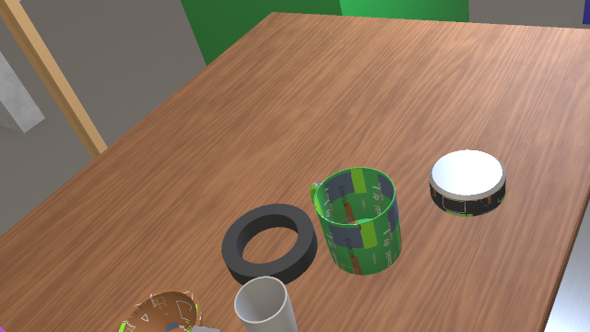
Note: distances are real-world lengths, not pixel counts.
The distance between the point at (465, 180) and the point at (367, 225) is 14.8 centimetres.
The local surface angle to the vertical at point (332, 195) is 1 deg.
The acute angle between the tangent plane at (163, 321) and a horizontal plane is 54 deg.
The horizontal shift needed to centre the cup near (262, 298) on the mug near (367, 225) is 14.3 centimetres.
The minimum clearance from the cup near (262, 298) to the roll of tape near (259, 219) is 3.5 centimetres.
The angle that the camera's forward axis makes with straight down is 51 deg.
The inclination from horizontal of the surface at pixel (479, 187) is 1 deg.
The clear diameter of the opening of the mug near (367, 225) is 8.4 centimetres.
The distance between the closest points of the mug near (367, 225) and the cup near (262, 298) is 7.4 centimetres.
